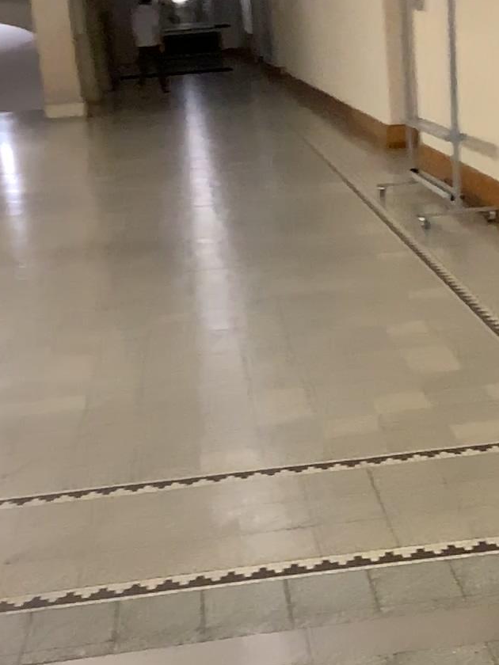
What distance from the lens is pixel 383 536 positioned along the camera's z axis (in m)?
3.22

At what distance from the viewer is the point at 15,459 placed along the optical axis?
4094 mm

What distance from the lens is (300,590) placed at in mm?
2980

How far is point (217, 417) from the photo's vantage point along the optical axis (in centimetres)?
428

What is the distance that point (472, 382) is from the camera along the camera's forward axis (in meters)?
4.37

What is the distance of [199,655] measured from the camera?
2.72 m

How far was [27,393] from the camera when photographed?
4.77 meters

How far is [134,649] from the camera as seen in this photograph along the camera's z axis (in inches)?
109
